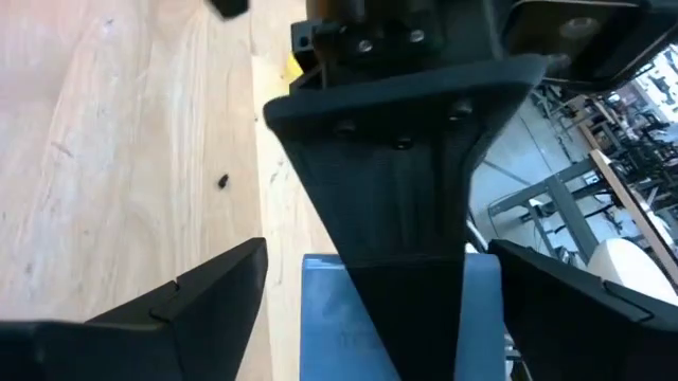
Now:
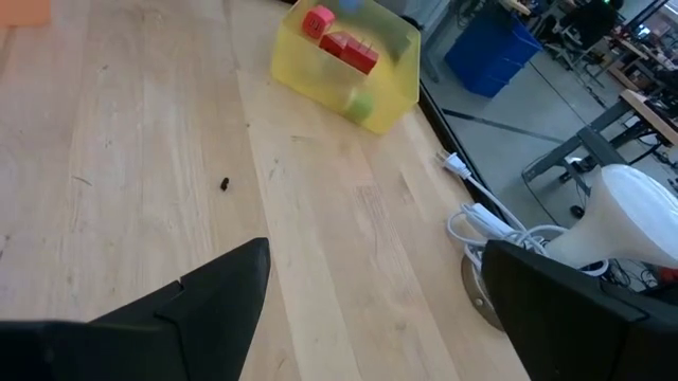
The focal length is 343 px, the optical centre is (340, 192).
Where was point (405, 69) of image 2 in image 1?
hidden
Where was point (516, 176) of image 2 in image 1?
[482, 209]
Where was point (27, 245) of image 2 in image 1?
out of view
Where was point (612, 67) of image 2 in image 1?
[583, 123]
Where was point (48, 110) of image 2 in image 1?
[34, 57]
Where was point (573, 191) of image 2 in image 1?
[530, 232]
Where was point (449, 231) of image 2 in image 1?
hidden
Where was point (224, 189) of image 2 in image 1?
[221, 187]
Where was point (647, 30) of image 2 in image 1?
[617, 97]
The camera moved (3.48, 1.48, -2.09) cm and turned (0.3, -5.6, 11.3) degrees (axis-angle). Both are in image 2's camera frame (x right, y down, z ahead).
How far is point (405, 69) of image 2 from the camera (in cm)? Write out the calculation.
In image 1: hidden, so can't triangulate
Depth ≈ 52.9 cm
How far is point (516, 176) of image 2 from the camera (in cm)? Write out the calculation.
In image 1: (482, 209)
Lens distortion: small
With the camera's turn undone = (482, 209) rotated by (-0.3, 5.6, -11.3) degrees = (524, 179)
Shift in x = 524 - 516 = 8 px, too small to triangulate
Depth ≈ 261.8 cm
